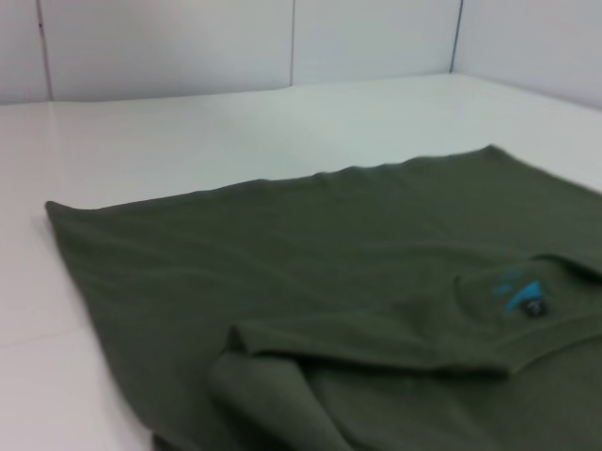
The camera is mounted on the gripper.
quick q: pixel 332,396 farther from cam than the shirt at 282,272?
a: Yes
b: No
b
I'd like the distance from the camera to the label at 518,294.
a: 1.394 meters
b: 0.401 meters
c: 0.747 meters
d: 2.598 meters
b
How far is pixel 13,332 from me, looking through this camera?
a: 0.206 meters
b: 0.344 meters
c: 0.123 meters
d: 0.073 meters
b
What's the straight distance from the label at 518,294 over to pixel 335,261?
a: 0.132 meters
b: 0.218 meters
c: 0.362 meters
d: 0.079 meters
a
Next, the distance between the shirt at 282,272 and pixel 212,278.
a: 0.027 meters
b: 0.052 meters
b
Would pixel 335,261 be farther from the viewpoint than pixel 235,387?
a: Yes
b: No
a
From this vantage point, how far off is pixel 425,424?
a: 0.154 meters
b: 0.289 meters
b
Pixel 212,278 — depth?
a: 0.410 meters
b: 0.721 meters
a
